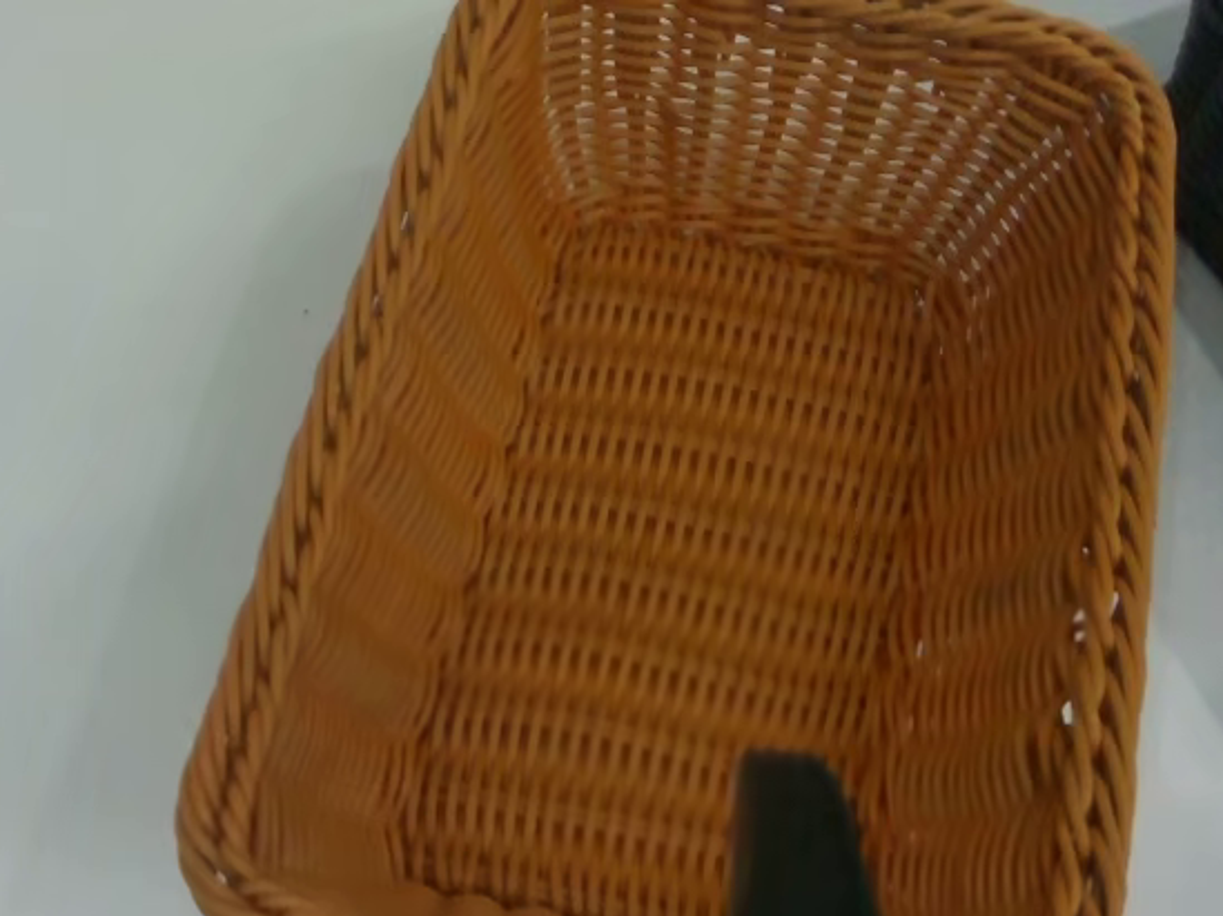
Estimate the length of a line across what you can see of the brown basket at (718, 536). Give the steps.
True size ≈ 22.4 cm
Opposite edges: (277, 497), (1149, 565)
Size in pixels = √((1149 − 277)² + (565 − 497)²) = 875 px
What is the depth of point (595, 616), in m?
0.445
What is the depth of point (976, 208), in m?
0.464
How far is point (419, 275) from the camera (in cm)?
40.5
